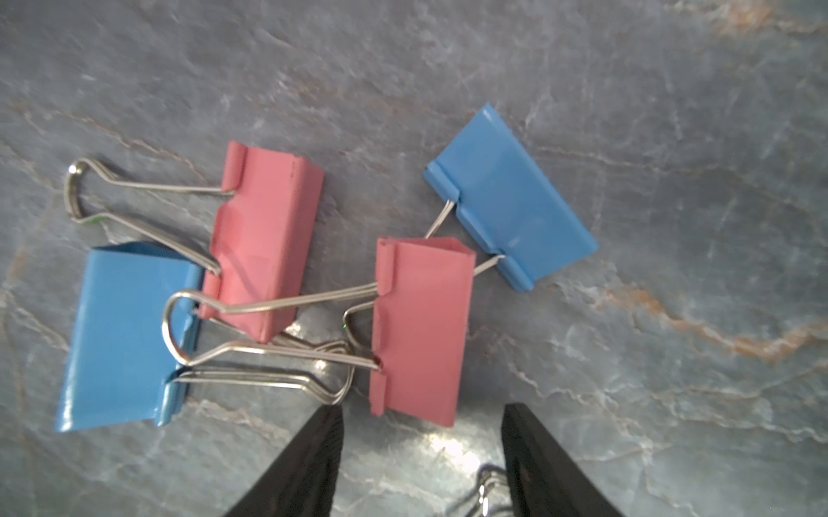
**Question:** Compute the x-y correction (tool frame, no approach) needed to point the gripper at the blue clip near [515, 214]. Answer in inches.
**Answer:** right by 1.2 inches, then up by 2.3 inches

**Question:** how far forward must the claw go to be level with the blue clip near [515, 214]
Answer in inches.
**Answer:** 1.0 inches

**Question:** how far up or down should you move the gripper, in its own frame, to line up on the pink clip near [424, 268], in inches?
**Answer:** up by 1.9 inches

**Question:** How far is the pink clip near [424, 268] from where the picture was taken, in inches?
**Answer:** 3.1 inches

